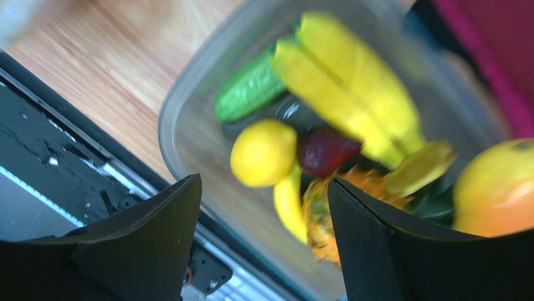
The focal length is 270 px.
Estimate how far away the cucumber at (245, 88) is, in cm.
26.4
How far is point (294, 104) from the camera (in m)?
0.31
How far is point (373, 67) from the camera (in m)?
0.24
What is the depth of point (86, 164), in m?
0.37
